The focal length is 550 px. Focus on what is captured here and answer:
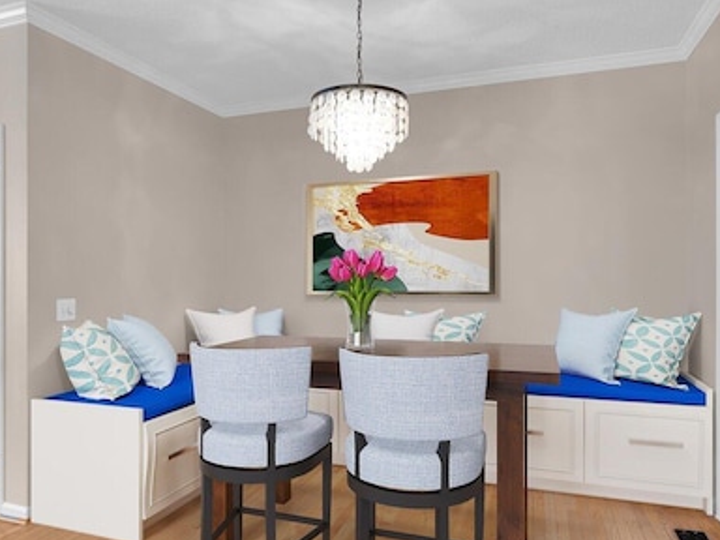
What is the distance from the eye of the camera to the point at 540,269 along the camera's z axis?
3815mm

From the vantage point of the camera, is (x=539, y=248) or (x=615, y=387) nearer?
(x=615, y=387)

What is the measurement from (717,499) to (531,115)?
2568 millimetres

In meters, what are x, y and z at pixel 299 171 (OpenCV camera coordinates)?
(-0.50, -0.80, 4.44)

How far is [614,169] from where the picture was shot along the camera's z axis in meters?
3.66

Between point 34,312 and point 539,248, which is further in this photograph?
point 539,248

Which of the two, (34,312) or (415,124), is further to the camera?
(415,124)

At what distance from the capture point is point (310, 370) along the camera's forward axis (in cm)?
208

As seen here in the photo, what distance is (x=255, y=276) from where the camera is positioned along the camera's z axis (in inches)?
179

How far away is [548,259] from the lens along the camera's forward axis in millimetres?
3799

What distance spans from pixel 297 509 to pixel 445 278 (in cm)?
188

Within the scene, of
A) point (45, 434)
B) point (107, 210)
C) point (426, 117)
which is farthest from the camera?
point (426, 117)

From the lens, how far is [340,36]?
3.28 m

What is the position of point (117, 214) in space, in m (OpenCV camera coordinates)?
(-1.55, -0.35, 3.45)

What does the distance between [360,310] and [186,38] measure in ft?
6.88

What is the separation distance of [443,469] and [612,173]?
268 cm

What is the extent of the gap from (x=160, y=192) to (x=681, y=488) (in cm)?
372

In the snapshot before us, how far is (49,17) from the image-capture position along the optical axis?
296cm

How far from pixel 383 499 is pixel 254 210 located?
318cm

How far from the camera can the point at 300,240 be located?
4435mm

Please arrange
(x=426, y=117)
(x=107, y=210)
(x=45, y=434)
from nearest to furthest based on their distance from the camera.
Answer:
(x=45, y=434) < (x=107, y=210) < (x=426, y=117)

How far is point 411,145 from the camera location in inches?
162

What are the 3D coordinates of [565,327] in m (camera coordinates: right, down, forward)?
(1.30, 0.36, 3.48)
